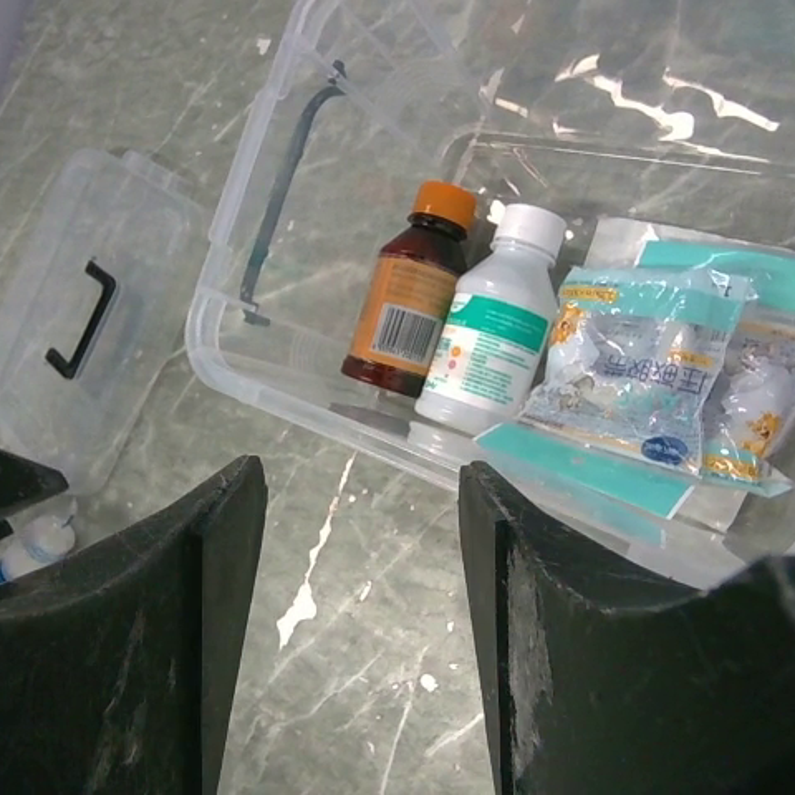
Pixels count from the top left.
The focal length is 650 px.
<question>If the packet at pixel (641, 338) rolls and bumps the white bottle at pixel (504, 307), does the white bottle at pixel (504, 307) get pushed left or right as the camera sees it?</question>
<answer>left</answer>
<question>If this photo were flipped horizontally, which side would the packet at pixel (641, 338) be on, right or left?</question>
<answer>left</answer>
